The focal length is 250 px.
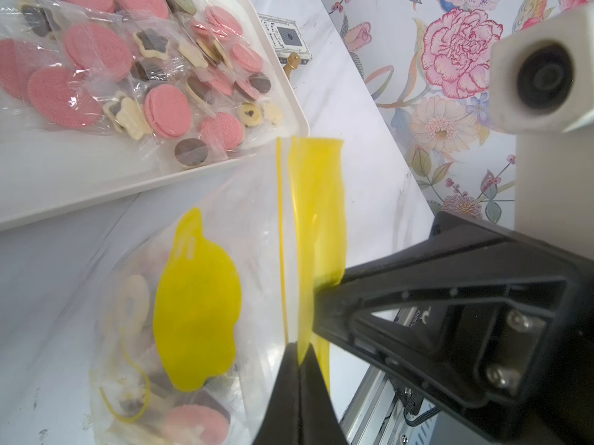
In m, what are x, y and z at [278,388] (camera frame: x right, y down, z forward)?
(-0.005, 0.045, 0.073)

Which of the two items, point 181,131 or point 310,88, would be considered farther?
point 310,88

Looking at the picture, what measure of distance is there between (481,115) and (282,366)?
60.1 centimetres

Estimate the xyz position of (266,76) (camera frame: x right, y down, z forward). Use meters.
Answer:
(-0.041, -0.185, 0.334)

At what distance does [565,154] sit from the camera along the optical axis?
3.12 inches

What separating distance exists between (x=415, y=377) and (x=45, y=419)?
223 millimetres

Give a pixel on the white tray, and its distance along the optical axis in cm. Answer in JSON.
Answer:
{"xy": [101, 181], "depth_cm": 20.5}

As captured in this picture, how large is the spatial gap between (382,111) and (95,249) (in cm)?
61.5

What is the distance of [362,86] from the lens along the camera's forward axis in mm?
520

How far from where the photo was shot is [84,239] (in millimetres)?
195

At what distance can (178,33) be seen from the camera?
9.71 inches

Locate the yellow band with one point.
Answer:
(317, 215)

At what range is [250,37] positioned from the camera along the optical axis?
338 millimetres

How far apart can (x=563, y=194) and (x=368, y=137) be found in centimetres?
42.4

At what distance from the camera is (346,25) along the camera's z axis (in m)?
0.58

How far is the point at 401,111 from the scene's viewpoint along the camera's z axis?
0.58 meters

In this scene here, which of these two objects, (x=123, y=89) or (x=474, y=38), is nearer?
(x=123, y=89)

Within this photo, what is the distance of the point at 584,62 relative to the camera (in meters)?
0.07

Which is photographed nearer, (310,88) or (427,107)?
(310,88)
